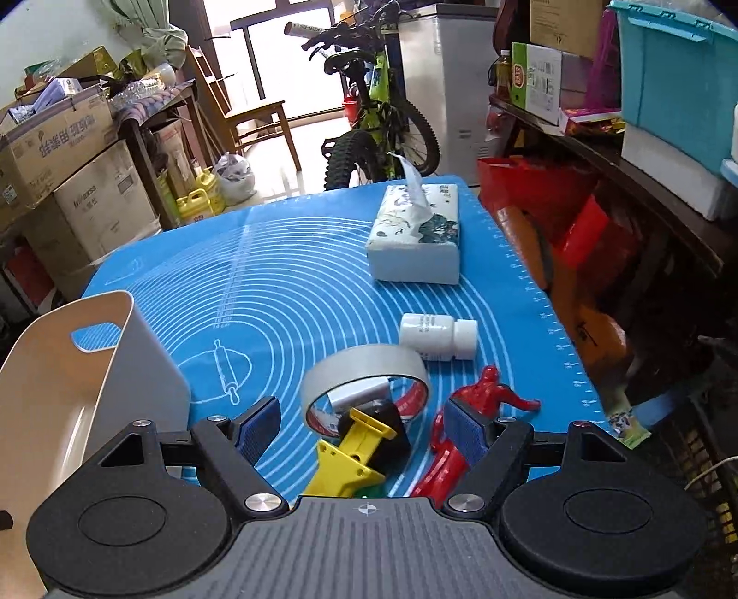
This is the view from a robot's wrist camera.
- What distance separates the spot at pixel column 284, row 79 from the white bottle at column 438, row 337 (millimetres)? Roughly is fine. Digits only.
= 3050
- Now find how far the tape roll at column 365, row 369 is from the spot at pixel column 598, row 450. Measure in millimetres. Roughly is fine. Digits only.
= 133
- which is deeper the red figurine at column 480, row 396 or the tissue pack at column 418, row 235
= tissue pack
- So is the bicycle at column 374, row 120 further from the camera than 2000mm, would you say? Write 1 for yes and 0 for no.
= 0
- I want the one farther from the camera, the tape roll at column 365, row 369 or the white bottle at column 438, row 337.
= white bottle
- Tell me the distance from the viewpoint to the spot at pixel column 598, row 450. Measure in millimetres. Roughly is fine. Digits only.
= 74
